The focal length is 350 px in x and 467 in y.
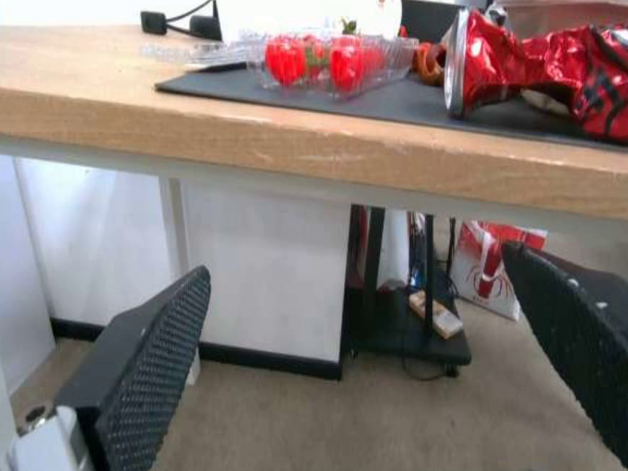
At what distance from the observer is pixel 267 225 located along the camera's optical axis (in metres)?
0.94

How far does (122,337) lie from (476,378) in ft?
4.06

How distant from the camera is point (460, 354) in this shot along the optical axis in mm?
1091

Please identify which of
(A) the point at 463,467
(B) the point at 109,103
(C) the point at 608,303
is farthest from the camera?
(A) the point at 463,467

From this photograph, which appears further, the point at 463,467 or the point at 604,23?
the point at 463,467

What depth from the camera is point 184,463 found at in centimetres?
85.7

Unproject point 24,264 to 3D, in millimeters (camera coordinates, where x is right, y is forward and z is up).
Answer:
(-783, 974, -60)

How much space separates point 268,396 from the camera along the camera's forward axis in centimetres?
101.9

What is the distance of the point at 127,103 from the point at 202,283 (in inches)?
5.19

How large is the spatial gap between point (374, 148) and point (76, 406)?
157 millimetres

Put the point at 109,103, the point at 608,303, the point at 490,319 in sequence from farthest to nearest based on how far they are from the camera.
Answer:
the point at 490,319, the point at 109,103, the point at 608,303

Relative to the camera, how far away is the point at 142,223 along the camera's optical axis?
0.98 metres

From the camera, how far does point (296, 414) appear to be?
98.3cm

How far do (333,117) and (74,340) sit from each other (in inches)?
48.38

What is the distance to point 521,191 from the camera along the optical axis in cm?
18.6

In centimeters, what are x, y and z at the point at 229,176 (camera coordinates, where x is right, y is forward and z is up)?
(-5.0, 21.1, 2.6)

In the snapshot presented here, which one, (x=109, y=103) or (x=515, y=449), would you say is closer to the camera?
(x=109, y=103)

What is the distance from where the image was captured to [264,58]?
245mm

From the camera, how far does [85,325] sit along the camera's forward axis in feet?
3.64

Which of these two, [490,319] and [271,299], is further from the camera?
[490,319]

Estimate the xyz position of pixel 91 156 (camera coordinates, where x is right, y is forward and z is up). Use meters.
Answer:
(-0.139, 0.224, 0.037)

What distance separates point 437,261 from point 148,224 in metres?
1.18

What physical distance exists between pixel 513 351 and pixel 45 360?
5.007 ft
